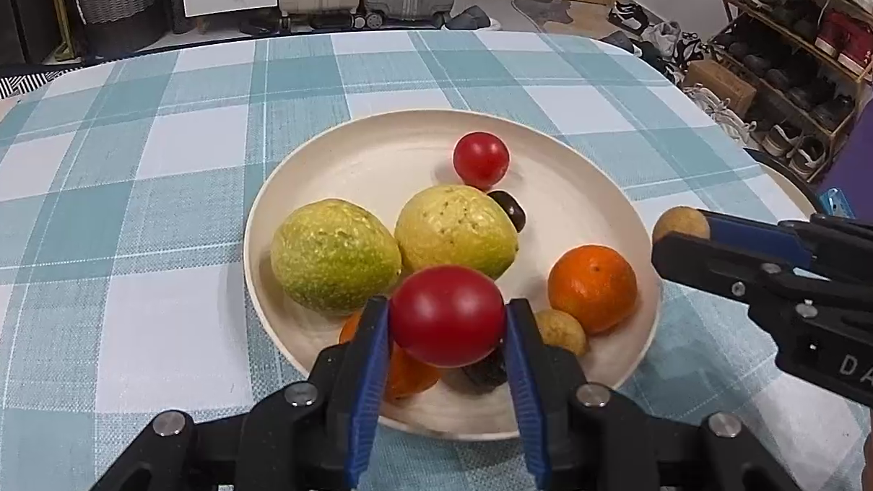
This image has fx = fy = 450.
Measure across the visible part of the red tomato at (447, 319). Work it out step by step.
Physical span ≈ 3.2 cm
Edges: (447, 265), (447, 368)
Span in pixels = 368 - 265 = 103 px
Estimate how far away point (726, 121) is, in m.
1.412
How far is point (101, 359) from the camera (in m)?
0.173
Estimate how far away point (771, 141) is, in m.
1.500
